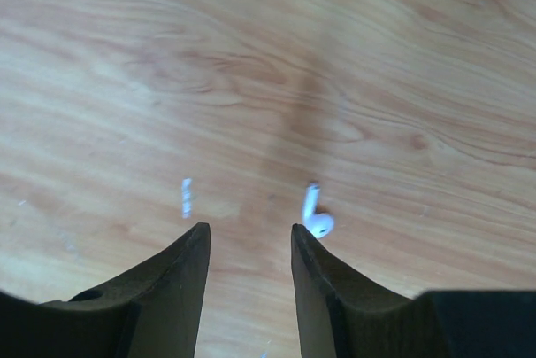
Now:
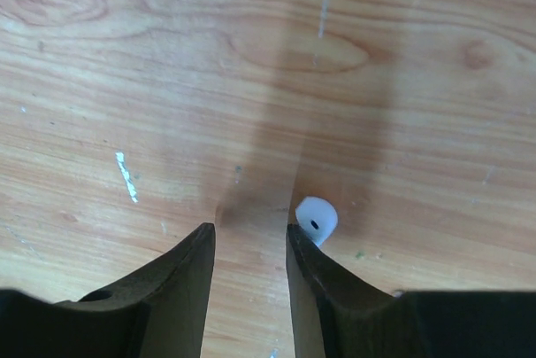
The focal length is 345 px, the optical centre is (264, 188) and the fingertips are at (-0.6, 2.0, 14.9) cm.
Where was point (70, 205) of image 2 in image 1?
[129, 217]
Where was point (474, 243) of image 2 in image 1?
[415, 257]
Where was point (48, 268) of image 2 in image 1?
[81, 273]
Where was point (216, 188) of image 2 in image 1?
[252, 210]
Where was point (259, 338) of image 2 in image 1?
[254, 341]
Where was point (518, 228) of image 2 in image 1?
[442, 247]
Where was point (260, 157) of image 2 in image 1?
[288, 190]
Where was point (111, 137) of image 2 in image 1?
[184, 168]
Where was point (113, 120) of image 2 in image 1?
[190, 156]
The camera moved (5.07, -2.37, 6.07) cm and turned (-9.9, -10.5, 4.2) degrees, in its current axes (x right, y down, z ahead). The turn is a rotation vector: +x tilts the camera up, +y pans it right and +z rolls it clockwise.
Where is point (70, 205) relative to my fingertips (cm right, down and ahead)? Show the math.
Match in image 1: (129, 217)
Lens distortion: small
Without the rotation = (129, 217) rotated by (9.9, 10.5, -4.2) degrees = (198, 164)
Parallax in x = 198 - 70 = 128 px
Pixels from centre = 198 - 264 = -66 px
Depth = (focal length · move right - pixels from centre · move ahead) / parallax = (345 · 5.07 - (-66) · 6.07) / 128 = (1749.15 - (-400.62)) / 128 = 2149.77 / 128 = 16.8 cm
Right of the camera ≈ -9.6 cm
Down from the camera ≈ 0.8 cm
Offset = (right, down, depth) - fingertips = (-9.6, 0.8, 16.8) - (-0.6, 2.0, 14.9) = (-9.0, -1.2, 1.9) cm
Between the fingers? no
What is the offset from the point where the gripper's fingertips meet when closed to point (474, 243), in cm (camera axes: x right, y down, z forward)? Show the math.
Match in image 1: (415, 257)
Lens distortion: small
Without the rotation = (415, 257) rotated by (9.9, 10.5, -4.2) degrees = (497, 186)
Parallax in y = 186 - 243 = -57 px
Pixels from centre = 186 - 188 = -2 px
Depth = (focal length · move down - pixels from centre · move ahead) / parallax = (345 · (-2.37) - (-2) · 6.07) / (-57) = (-817.65 - (-12.14)) / (-57) = -805.51 / (-57) = 14.1 cm
Right of the camera = (x - centre x) · depth / focal length = (474 - 264) · 14.1 / 345 = 8.6 cm
Down from the camera = (y - centre y) · depth / focal length = (243 - 188) · 14.1 / 345 = 2.2 cm
Offset = (right, down, depth) - fingertips = (8.6, 2.2, 14.1) - (-0.6, 2.0, 14.9) = (9.2, 0.2, -0.8) cm
Between the fingers? no
